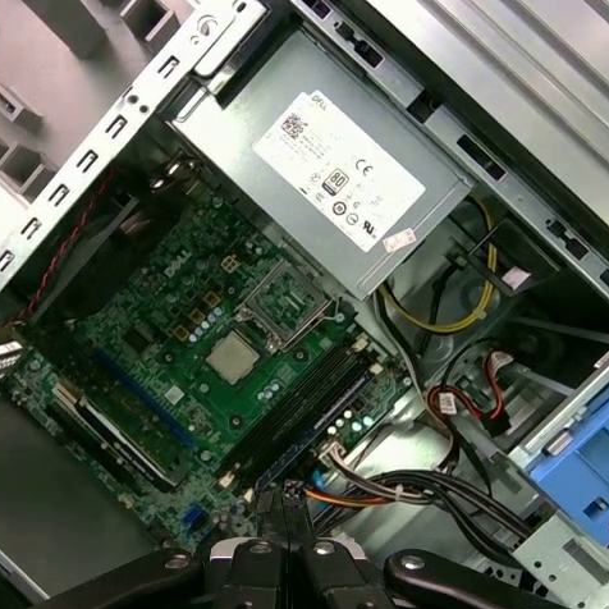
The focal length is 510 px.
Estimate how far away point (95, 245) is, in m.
0.264
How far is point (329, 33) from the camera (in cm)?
23.8
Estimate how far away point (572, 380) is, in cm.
26.0
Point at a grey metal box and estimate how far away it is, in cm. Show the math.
Pixel: (228, 133)
Edge pixels: (268, 212), (377, 96)
Span in the image = √((377 - 268)² + (212 - 96)²) = 159 px
Real span ≈ 7.8 cm
Depth = focal length × real span / span in the image = 510 × 7.8 / 159 = 25.0 cm
